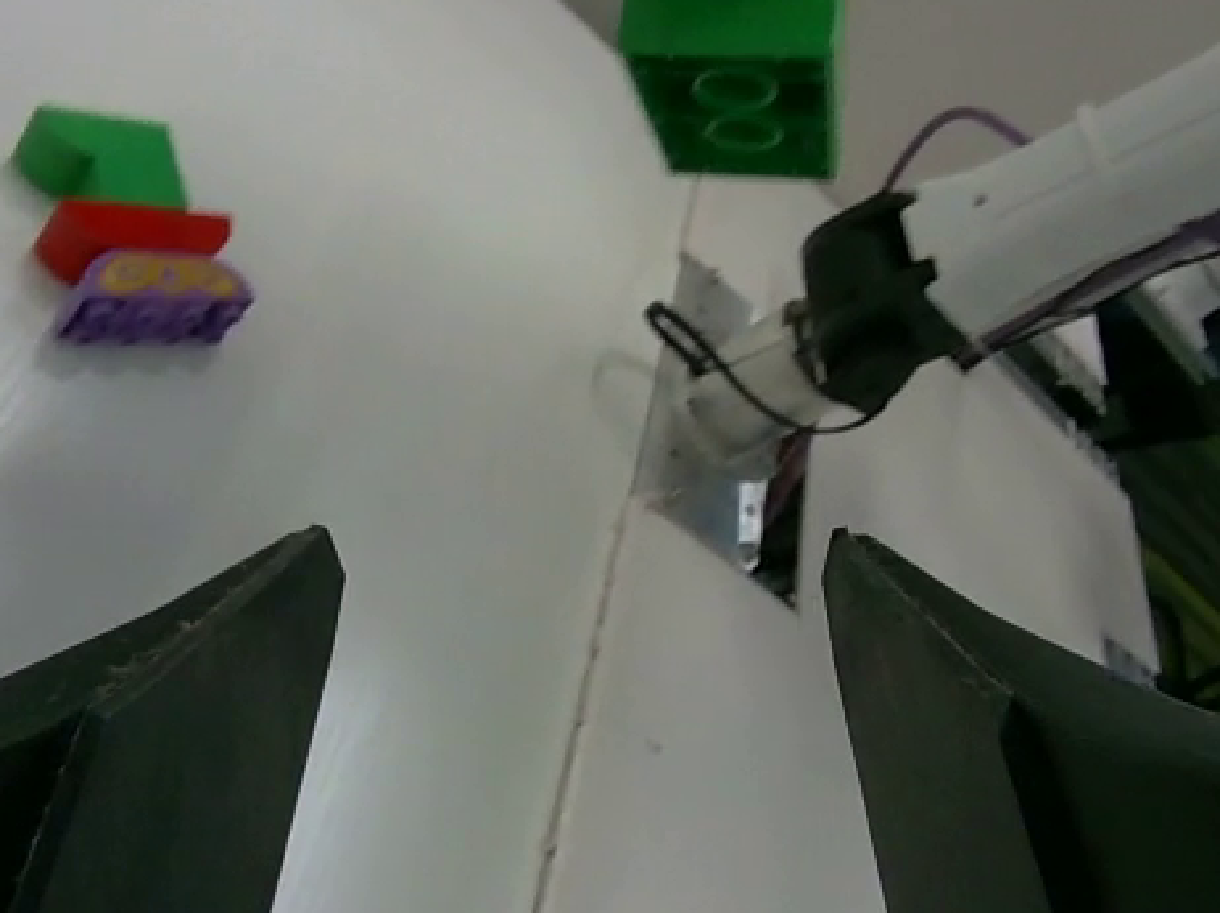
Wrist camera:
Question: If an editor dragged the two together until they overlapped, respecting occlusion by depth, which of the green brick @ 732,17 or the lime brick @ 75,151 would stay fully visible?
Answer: the green brick

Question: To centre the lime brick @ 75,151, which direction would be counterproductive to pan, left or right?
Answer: right

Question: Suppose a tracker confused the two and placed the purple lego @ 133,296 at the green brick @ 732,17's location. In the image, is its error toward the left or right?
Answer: right

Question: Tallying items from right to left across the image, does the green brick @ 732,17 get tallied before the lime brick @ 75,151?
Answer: yes

